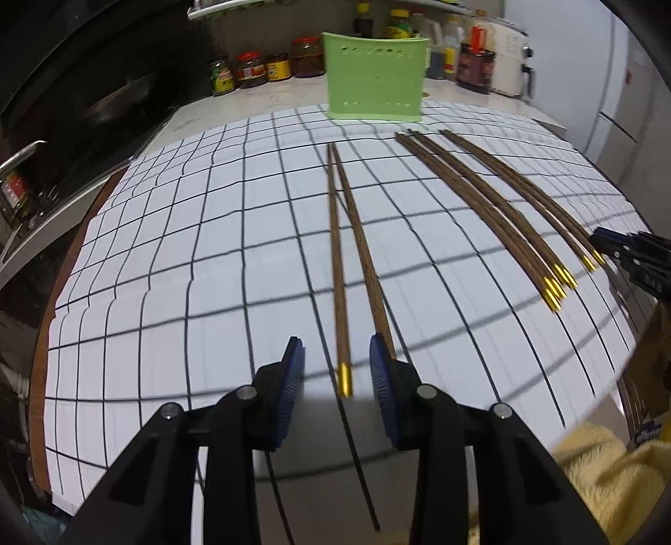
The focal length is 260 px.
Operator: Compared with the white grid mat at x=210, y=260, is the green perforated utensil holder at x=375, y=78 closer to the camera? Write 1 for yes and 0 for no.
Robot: 0
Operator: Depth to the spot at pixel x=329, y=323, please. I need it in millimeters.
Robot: 138 mm.
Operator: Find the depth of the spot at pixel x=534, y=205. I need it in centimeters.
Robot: Somewhere near 19.5 cm.
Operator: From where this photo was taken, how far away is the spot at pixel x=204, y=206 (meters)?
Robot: 0.208 m, roughly.
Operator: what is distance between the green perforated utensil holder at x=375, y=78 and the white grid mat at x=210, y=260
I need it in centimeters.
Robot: It comes to 30.8 cm.
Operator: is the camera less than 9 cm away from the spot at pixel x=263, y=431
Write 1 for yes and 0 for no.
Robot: 1
